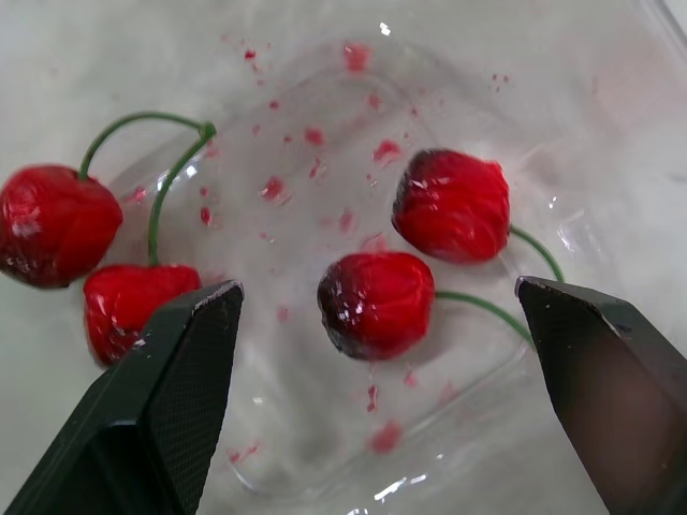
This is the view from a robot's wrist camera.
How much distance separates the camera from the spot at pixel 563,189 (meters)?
around 0.121 m
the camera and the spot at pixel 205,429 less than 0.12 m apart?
yes
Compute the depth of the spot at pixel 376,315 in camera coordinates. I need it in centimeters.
around 10.3 cm
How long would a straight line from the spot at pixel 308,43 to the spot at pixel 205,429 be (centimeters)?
around 10.9 cm
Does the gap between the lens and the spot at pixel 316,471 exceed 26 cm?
no
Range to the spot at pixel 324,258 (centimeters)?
around 12.4 cm
